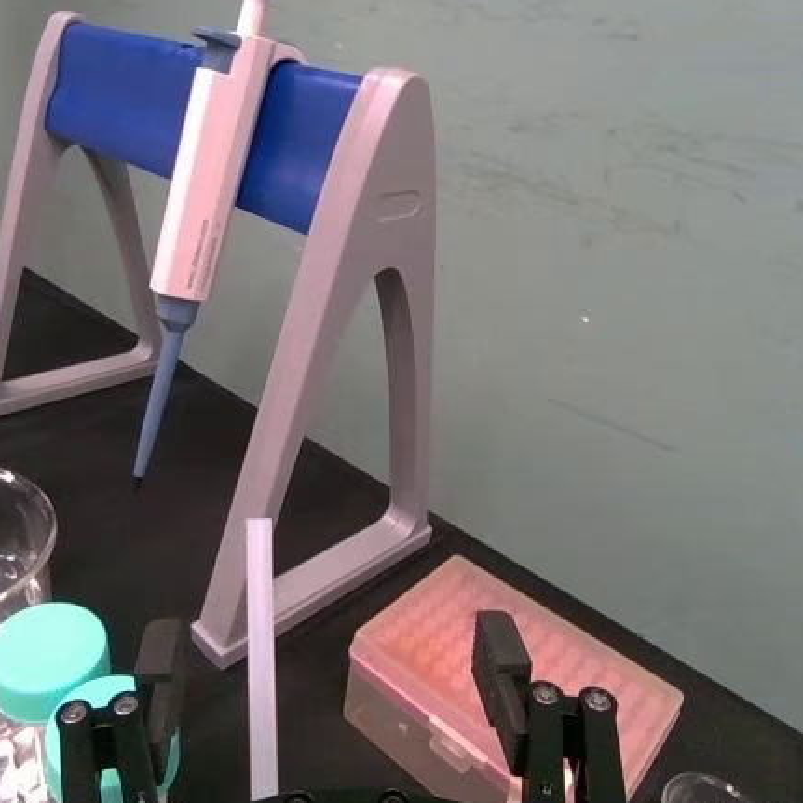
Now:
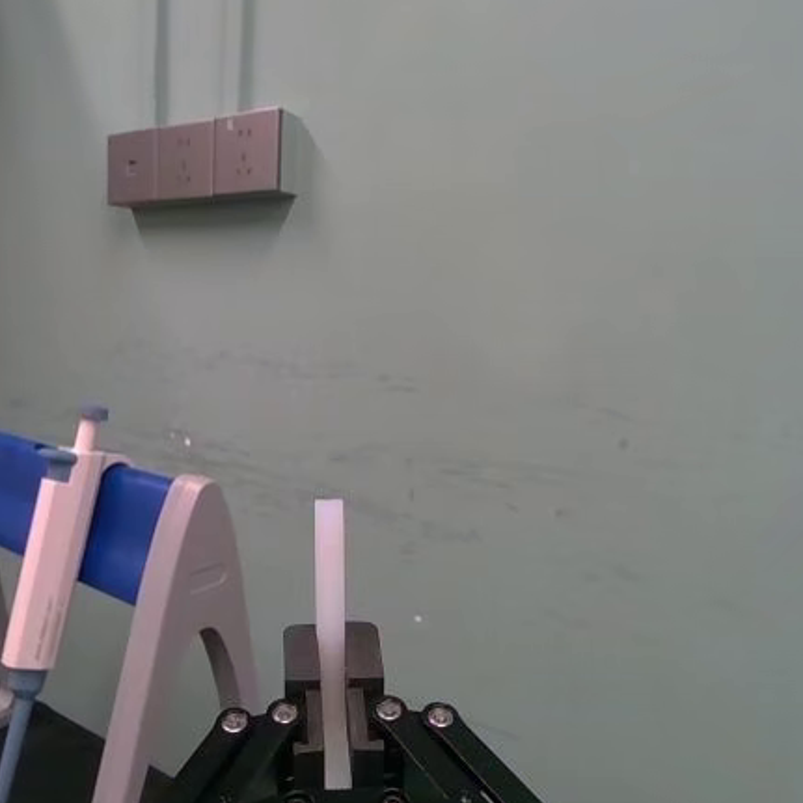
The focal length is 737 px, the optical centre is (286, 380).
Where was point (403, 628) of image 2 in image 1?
[566, 328]
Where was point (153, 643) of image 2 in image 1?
[329, 275]
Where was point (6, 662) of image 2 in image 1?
[156, 288]
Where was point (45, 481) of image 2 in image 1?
[201, 71]
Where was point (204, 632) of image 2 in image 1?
[381, 276]
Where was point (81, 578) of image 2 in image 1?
[239, 202]
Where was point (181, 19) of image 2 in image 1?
out of view
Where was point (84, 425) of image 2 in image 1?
[250, 0]
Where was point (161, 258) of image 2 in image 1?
out of view
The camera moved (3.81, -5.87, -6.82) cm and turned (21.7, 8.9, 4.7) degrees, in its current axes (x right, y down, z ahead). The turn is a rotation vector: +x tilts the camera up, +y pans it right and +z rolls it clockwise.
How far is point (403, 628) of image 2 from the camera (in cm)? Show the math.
In image 1: (566, 328)
Lens distortion: small
Corrected for the turn = (566, 328) rotated by (-21.7, -8.9, -4.7) degrees = (455, 592)
Shift in x = 455 - 403 = 52 px
Pixels from centre = 455 - 286 = 169 px
Depth = (focal length × move right - pixels from centre × move ahead) / shift = (737 × 3.81 - 169 × (-6.82)) / 52 = (2807.97 - (-1152.58)) / 52 = 3960.55 / 52 = 76.2 cm
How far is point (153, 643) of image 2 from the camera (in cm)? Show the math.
In image 1: (329, 275)
Lens distortion: small
Corrected for the turn = (329, 275) rotated by (-21.7, -8.9, -4.7) degrees = (216, 560)
Shift in y = 560 - 643 = -83 px
Pixels from centre = 560 - 380 = 180 px
Depth = (focal length × move down - pixels from centre × move ahead) / shift = (737 × (-5.87) - 180 × (-6.82)) / (-83) = (-4326.19 - (-1227.6)) / (-83) = -3098.59 / (-83) = 37.3 cm
